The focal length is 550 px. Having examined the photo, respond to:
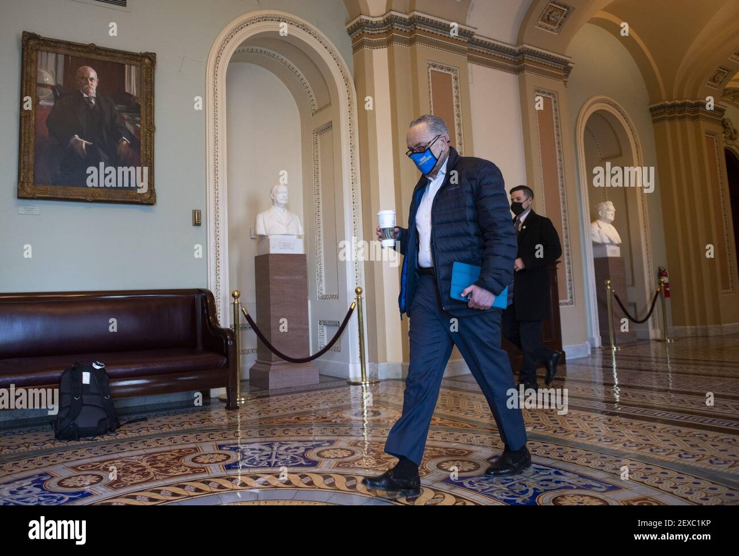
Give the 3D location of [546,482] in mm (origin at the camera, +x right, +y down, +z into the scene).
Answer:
(795, 919, 2467)

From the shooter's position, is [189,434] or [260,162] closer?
[189,434]

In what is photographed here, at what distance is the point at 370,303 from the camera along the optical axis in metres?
6.39

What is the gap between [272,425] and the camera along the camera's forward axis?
393 cm

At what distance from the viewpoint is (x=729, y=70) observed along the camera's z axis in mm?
11023

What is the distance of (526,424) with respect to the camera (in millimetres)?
3684

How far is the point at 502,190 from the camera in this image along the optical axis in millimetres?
2512

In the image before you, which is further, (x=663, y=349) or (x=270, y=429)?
(x=663, y=349)

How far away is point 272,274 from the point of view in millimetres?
6000

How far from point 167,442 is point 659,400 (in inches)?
144

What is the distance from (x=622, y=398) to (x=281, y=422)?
8.90 feet

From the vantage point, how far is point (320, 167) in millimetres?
7117

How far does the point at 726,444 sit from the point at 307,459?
2298 mm

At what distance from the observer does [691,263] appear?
10.5 m

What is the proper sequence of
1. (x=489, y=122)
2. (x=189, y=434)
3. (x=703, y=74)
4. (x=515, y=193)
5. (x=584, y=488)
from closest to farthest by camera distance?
(x=584, y=488) → (x=189, y=434) → (x=515, y=193) → (x=489, y=122) → (x=703, y=74)

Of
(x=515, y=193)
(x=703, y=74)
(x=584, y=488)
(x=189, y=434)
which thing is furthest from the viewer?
(x=703, y=74)

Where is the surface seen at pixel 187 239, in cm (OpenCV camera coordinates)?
(-181, -39, 548)

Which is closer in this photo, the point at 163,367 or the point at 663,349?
the point at 163,367

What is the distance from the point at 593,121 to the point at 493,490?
964cm

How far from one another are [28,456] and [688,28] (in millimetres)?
11701

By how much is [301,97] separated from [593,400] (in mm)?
5247

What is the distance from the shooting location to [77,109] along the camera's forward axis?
5.01m

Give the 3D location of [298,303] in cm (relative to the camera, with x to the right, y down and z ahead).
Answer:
(-80, 29, 615)
